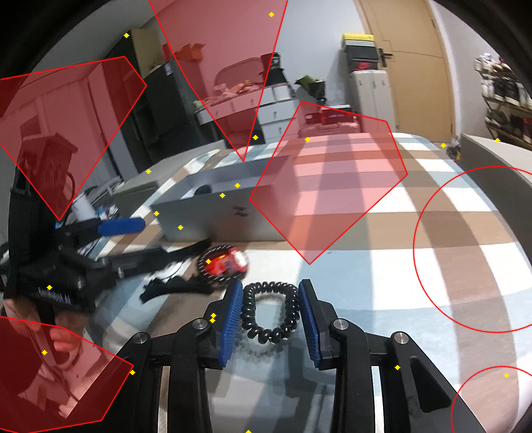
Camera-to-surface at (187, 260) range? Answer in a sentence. The camera is separated from the surface at (187, 260) by 0.231 metres.
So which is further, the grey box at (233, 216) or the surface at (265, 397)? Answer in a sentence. Comparing how far the grey box at (233, 216) and the surface at (265, 397) are from the camera, the farther is the grey box at (233, 216).
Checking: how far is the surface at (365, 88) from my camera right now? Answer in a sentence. In camera coordinates, the surface at (365, 88) has a depth of 1.170 metres.
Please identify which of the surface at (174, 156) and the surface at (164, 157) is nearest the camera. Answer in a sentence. The nearer to the camera, of the surface at (174, 156) and the surface at (164, 157), is the surface at (174, 156).
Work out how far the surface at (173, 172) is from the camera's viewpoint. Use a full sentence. The distance from the camera to the surface at (173, 172) comes out to 0.537 metres.
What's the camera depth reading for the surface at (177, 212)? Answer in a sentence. From where the picture was taken, the surface at (177, 212) is about 0.234 metres away.
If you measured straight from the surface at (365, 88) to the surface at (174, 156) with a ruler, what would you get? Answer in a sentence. As the crow flies, the surface at (365, 88) to the surface at (174, 156) is 1.436 metres.
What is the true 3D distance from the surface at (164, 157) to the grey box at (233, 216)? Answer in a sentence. Going straight from the surface at (164, 157) to the grey box at (233, 216) covers 2.580 metres.
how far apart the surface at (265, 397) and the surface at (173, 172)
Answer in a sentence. A string stretched from the surface at (265, 397) to the surface at (173, 172) would measure 0.591 metres.
